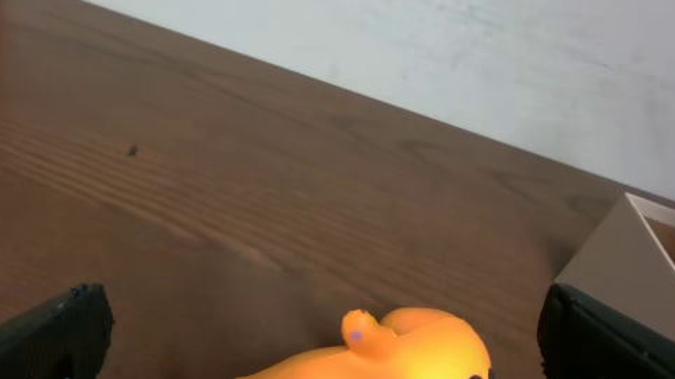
For the TCP to aim directly at the yellow toy, the required in-plane correction is 0.046 metres right and 0.108 metres down.
Seen from the camera, the yellow toy lies at a depth of 0.210 metres.
